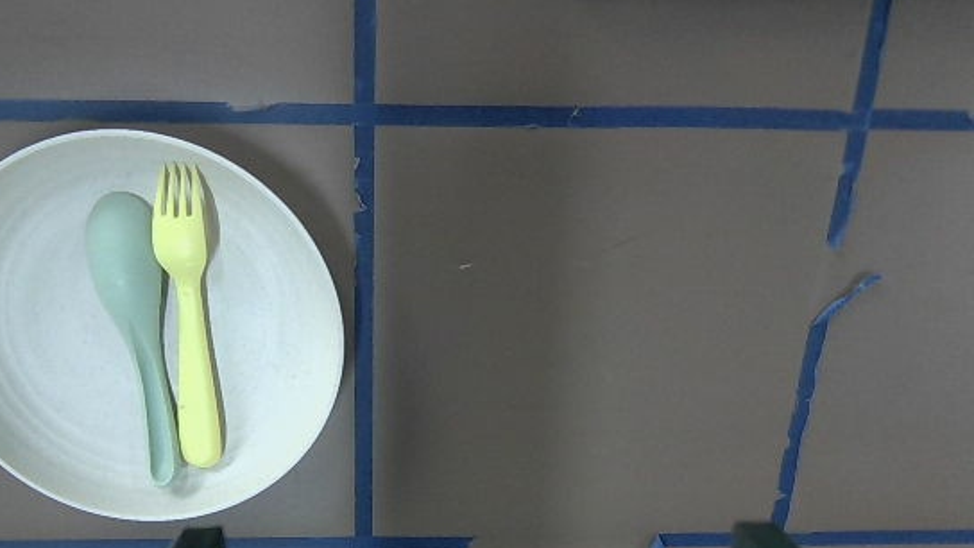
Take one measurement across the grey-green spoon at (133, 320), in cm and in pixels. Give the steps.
Actual size ≈ 15.0 cm
Edge pixels: (112, 195), (162, 484)
Apparent size = √((162 - 112)² + (484 - 195)²) = 293 px
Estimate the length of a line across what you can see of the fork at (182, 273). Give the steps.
Actual size ≈ 15.4 cm
Edge pixels: (174, 163), (197, 465)
Apparent size = √((197 - 174)² + (465 - 163)²) = 303 px
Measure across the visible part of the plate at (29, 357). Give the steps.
Actual size ≈ 19.9 cm
Edge pixels: (133, 131), (133, 518)
Apparent size = 518 - 131 = 387 px
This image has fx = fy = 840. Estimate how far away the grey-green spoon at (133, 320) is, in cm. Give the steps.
Depth = focal length × actual size / apparent size = 840 × 15.0 / 293 = 43.0 cm
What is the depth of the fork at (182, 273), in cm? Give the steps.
Depth = focal length × actual size / apparent size = 840 × 15.4 / 303 = 42.7 cm
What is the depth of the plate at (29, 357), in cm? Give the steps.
Depth = focal length × actual size / apparent size = 840 × 19.9 / 387 = 43.2 cm
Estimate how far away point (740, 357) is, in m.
0.45
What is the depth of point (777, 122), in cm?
40.4
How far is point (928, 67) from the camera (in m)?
0.40
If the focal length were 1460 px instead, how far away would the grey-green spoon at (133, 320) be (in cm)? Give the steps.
Depth = focal length × actual size / apparent size = 1460 × 15.0 / 293 = 74.7 cm
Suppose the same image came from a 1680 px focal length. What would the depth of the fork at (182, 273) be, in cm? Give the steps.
Depth = focal length × actual size / apparent size = 1680 × 15.4 / 303 = 85.4 cm
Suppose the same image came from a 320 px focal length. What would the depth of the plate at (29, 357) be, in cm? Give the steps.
Depth = focal length × actual size / apparent size = 320 × 19.9 / 387 = 16.5 cm
